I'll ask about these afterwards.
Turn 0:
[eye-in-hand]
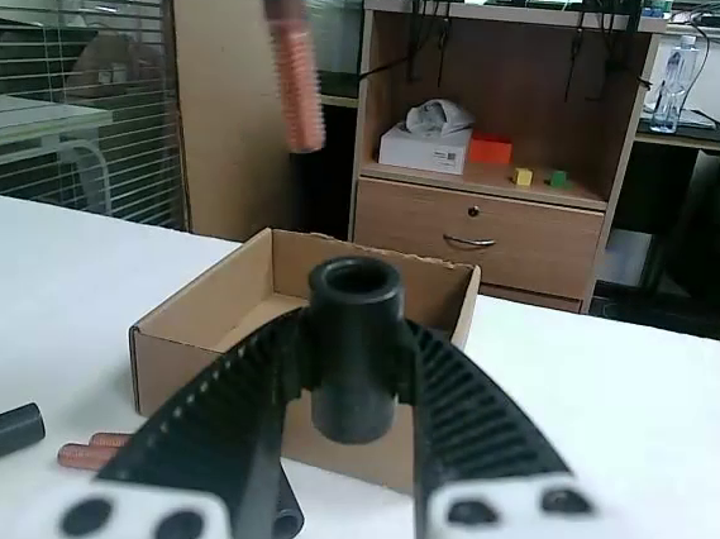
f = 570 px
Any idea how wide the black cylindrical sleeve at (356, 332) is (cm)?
Something like 1.8 cm.
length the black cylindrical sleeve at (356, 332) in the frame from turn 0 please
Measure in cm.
4.3 cm.
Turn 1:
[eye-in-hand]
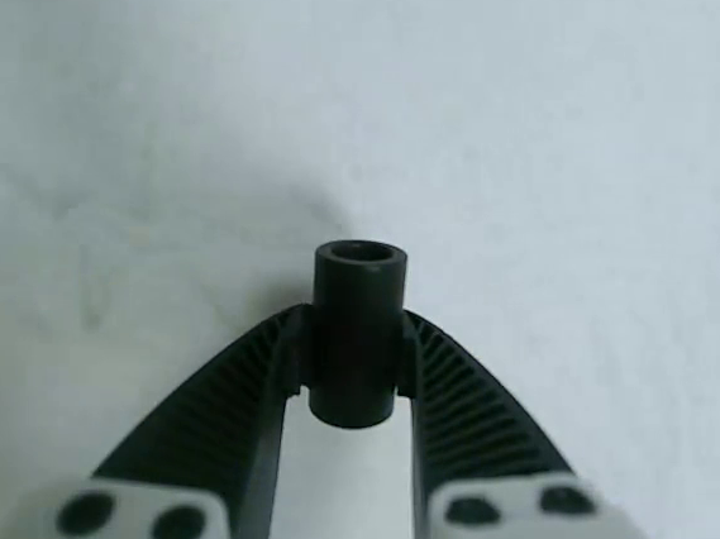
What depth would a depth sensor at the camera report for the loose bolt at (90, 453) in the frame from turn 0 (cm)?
It's roughly 25.8 cm from the lens.
